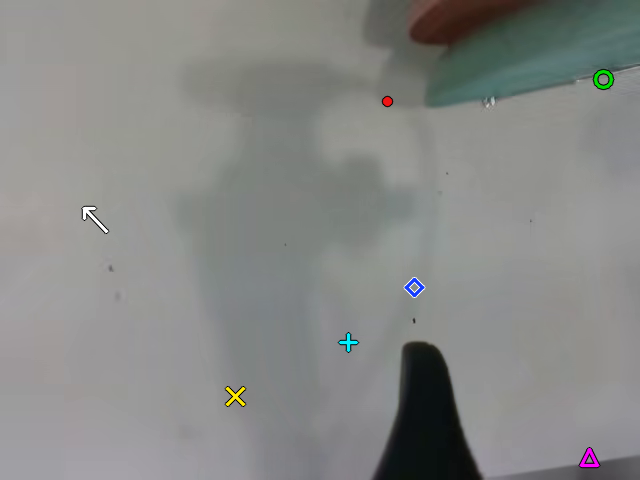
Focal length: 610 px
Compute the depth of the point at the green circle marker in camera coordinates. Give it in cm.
41.7
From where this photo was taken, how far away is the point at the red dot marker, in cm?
41.6
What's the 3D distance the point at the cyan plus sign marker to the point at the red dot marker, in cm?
17.4
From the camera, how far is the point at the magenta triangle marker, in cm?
47.2
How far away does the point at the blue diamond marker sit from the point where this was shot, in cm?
44.2
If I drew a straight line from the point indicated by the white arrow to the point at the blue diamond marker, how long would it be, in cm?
23.8
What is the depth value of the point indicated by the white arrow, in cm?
42.6
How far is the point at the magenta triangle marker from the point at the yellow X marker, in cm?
27.3
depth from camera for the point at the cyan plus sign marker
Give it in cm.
45.0
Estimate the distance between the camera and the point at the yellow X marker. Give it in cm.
45.6
